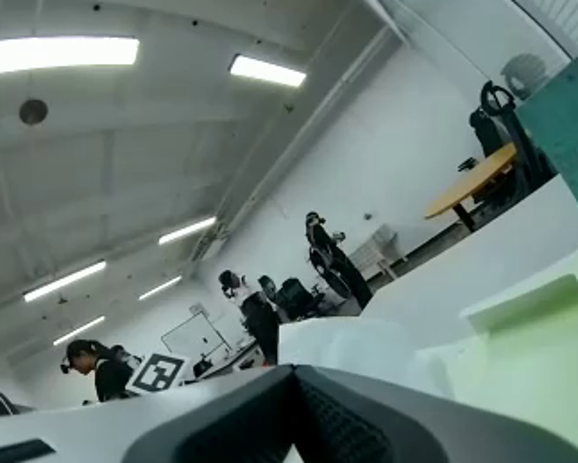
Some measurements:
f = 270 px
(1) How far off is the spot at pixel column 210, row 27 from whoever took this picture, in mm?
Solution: Around 2839 millimetres.
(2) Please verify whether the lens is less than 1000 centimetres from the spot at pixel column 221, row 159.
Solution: Yes
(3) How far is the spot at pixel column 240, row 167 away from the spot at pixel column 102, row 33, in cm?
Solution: roughly 378.7 centimetres
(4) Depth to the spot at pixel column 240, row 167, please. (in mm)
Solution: Depth: 5699 millimetres.
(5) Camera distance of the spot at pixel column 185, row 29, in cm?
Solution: The camera is 266.1 centimetres from the spot at pixel column 185, row 29.
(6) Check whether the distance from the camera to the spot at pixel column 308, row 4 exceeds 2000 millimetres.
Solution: Yes
